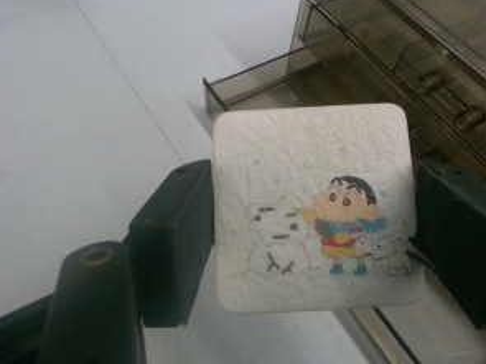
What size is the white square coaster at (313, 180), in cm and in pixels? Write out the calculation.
Physical size ≈ 4.9 cm
Edges: (310, 107), (321, 308)
Size in pixels = √((321 − 310)² + (308 − 107)²) = 201 px
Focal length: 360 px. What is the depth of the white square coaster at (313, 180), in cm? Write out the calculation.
Distance = focal length × physical size / size in pixels = 360 × 4.9 / 201 = 8.8 cm
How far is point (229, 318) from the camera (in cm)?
18.0
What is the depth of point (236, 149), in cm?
9.1
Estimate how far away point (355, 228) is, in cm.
8.7
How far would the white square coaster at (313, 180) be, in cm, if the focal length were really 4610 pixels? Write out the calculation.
Distance = focal length × physical size / size in pixels = 4610 × 4.9 / 201 = 112.4 cm
